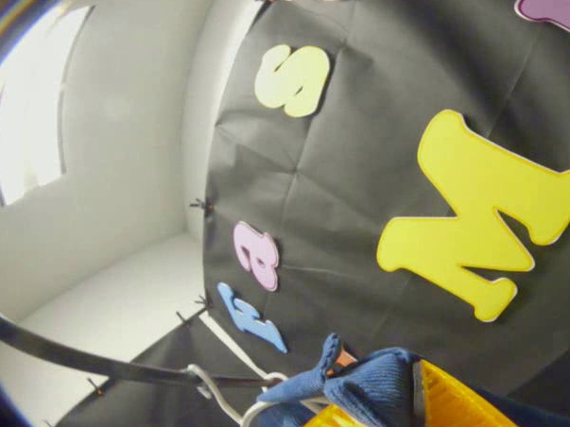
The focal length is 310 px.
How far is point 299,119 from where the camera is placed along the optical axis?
0.717m

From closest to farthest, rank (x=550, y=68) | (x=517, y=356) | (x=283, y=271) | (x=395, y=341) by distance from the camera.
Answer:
(x=550, y=68), (x=517, y=356), (x=395, y=341), (x=283, y=271)

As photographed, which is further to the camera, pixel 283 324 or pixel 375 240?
pixel 283 324

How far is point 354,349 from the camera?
2.222ft

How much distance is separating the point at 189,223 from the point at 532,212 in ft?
7.910

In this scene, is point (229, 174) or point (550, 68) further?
point (229, 174)

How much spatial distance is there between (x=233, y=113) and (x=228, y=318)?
2.779 ft

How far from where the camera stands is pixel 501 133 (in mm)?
361

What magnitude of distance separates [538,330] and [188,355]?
1264 millimetres

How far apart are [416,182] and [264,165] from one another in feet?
1.515

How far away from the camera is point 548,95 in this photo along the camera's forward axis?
289 millimetres

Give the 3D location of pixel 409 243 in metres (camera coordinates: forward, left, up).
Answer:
(0.516, -0.226, -0.061)

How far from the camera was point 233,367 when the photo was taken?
1091 mm

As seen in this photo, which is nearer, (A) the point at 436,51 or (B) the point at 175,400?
(A) the point at 436,51

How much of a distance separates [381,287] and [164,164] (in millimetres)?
2053

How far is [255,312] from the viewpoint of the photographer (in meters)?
0.975

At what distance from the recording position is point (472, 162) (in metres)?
0.404

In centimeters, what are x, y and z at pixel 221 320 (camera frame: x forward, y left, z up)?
(121.9, 30.2, -49.2)

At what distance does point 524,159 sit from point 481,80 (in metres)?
0.165

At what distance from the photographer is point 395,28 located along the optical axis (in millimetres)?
470

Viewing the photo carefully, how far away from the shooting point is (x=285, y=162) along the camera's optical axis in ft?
2.536

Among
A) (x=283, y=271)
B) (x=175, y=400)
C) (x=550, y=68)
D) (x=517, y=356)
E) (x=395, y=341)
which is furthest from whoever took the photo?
(x=175, y=400)

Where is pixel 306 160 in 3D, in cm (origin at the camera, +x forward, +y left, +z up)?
(71.3, -4.6, 14.2)
